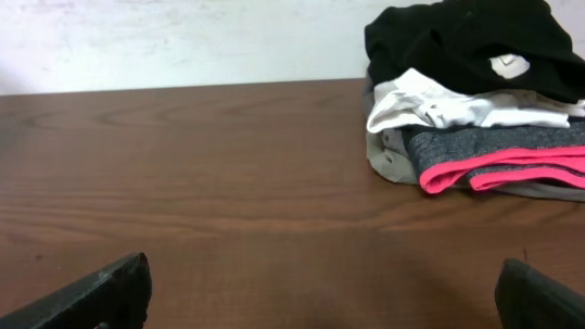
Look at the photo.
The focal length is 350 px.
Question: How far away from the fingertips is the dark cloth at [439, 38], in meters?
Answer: The gap from the gripper tips to the dark cloth at [439, 38] is around 0.282 m.

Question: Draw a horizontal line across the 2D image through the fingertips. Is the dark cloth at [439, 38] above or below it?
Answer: In the 2D image, the dark cloth at [439, 38] is above the fingertips.

